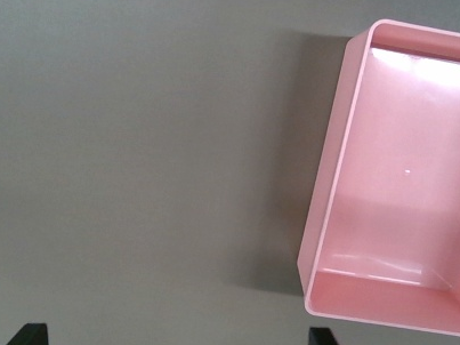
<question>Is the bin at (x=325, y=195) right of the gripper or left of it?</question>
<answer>right</answer>
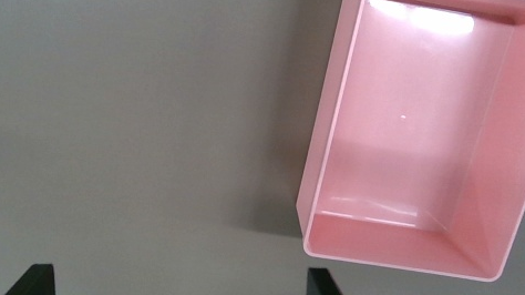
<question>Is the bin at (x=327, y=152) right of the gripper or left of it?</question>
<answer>right</answer>
